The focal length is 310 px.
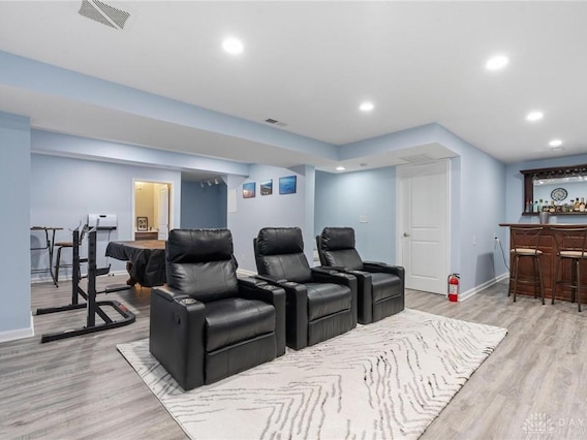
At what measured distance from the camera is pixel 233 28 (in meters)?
2.17

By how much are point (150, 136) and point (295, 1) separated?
8.96 feet

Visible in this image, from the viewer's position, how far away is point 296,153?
4.81 m

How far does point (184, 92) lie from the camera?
10.6 ft

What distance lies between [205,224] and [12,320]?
7369 millimetres

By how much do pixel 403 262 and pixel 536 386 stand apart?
3.37 metres

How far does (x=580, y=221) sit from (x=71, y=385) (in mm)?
7768

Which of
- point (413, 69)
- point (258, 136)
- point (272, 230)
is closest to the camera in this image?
point (413, 69)

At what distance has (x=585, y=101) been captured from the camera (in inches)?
126

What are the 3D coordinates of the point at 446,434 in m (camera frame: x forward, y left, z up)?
(1.71, -0.87, -1.21)

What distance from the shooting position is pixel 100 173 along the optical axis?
6.59m

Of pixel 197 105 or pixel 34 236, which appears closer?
pixel 197 105

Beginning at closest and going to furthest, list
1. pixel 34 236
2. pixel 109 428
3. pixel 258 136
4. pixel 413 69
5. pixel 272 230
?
pixel 109 428, pixel 413 69, pixel 272 230, pixel 258 136, pixel 34 236

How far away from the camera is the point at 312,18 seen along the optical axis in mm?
2015

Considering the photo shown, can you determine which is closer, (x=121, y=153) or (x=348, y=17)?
(x=348, y=17)

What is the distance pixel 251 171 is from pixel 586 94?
5816 millimetres

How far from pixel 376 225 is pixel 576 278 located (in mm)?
3091

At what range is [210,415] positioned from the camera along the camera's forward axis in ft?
6.20

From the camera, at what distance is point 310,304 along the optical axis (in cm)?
288

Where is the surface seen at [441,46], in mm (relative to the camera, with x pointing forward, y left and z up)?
(2285, -1125, 1310)

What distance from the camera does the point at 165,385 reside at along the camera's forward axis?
2237 millimetres

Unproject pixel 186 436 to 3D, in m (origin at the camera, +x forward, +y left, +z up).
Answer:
(1.73, 0.58, -1.19)

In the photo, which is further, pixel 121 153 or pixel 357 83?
pixel 121 153
